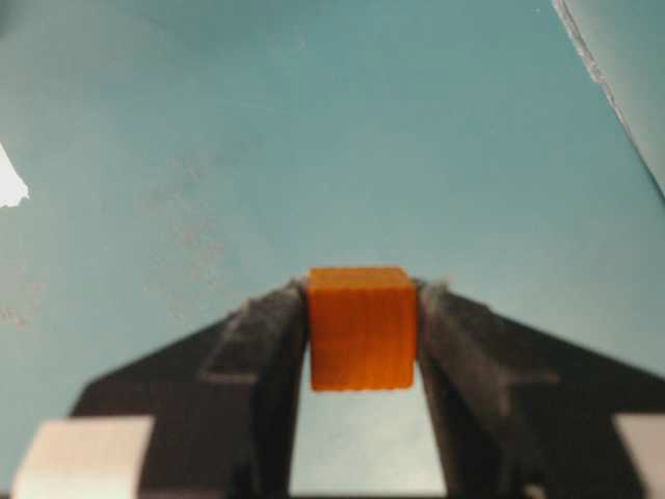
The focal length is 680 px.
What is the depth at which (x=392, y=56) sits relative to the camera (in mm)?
346

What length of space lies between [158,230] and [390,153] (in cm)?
12.6

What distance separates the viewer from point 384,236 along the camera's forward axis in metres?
0.359

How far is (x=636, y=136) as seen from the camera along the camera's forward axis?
364mm

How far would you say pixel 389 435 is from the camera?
37.5 cm

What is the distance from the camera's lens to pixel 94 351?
353 millimetres

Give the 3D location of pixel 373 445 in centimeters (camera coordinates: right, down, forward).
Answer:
(2.5, 10.3, 37.5)

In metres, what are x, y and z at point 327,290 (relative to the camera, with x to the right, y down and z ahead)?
(0.000, 0.006, 0.136)

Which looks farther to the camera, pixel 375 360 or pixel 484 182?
pixel 484 182

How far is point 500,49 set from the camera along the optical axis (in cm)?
35.1

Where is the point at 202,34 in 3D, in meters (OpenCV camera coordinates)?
(-0.063, -0.111, 0.335)

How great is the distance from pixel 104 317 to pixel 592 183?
27.0 centimetres

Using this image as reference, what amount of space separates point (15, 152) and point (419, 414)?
0.252 meters

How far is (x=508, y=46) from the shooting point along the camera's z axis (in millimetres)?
351

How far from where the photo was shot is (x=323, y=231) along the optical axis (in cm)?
35.6

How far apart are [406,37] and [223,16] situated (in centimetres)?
9.3

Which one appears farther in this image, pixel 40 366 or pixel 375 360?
pixel 40 366

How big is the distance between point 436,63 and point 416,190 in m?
0.066

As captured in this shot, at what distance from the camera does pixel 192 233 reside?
1.145 feet

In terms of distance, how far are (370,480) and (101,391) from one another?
320mm

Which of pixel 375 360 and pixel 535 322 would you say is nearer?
pixel 375 360
